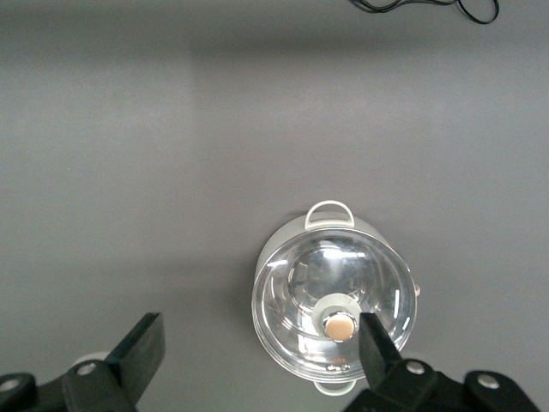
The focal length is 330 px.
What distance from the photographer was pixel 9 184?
1.971 ft

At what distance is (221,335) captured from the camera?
638 millimetres

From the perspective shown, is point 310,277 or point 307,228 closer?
point 307,228

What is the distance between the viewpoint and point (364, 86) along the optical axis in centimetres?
56.4

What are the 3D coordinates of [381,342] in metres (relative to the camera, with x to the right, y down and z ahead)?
(0.039, 0.050, 0.122)

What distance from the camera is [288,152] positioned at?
58.3 cm

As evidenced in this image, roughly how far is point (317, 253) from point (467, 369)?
38.5cm

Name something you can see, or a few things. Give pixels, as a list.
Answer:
- glossy glass lid [334,317]

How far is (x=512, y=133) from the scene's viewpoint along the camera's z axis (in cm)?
57.0

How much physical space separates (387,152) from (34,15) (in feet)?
2.114

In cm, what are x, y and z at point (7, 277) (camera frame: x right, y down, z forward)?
(-51.5, 13.4, 62.8)

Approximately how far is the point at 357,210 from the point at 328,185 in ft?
0.224

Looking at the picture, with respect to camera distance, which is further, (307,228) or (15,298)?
(15,298)

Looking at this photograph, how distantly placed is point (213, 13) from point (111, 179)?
33.8 cm

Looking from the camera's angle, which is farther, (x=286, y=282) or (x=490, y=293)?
(x=490, y=293)

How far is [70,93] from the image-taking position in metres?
0.575

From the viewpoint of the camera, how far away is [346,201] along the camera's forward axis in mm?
594

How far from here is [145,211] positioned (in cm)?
60.4
